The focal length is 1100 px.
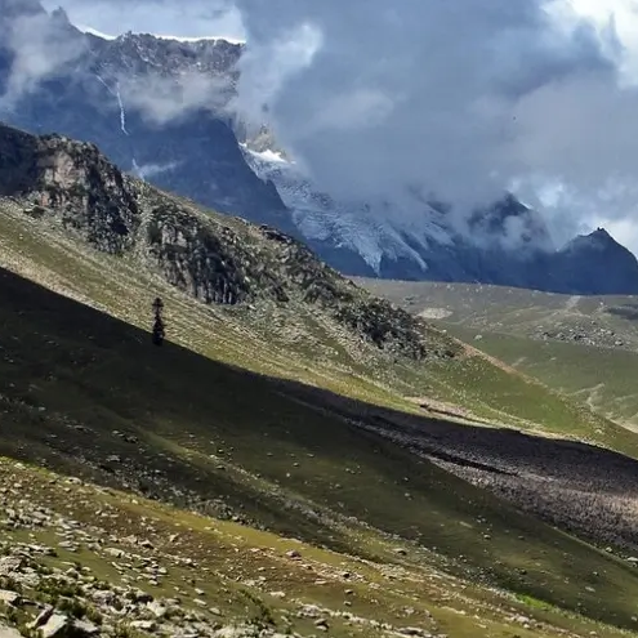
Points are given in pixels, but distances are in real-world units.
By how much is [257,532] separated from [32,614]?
1355 inches

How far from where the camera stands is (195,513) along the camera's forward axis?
6594cm

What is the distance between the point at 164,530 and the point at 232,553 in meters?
3.64

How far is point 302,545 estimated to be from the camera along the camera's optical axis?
205ft

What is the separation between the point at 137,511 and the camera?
180 feet

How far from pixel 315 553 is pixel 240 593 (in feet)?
53.5

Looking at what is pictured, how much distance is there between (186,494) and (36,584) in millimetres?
37961

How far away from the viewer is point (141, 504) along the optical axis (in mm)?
59084

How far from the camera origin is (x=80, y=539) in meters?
44.8

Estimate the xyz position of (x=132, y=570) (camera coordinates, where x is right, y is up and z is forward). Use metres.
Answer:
(-7.41, -9.97, 42.30)

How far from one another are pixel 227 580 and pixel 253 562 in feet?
14.7

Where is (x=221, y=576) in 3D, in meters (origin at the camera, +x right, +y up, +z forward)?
(-4.27, -11.26, 46.75)

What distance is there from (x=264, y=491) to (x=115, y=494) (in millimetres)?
21047

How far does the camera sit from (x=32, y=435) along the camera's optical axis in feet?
243

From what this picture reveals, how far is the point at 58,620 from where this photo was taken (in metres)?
28.0

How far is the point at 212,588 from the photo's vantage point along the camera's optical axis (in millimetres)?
43895

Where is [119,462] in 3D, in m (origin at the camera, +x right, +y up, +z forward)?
(-13.71, -9.83, 73.91)

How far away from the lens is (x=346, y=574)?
54.9 metres
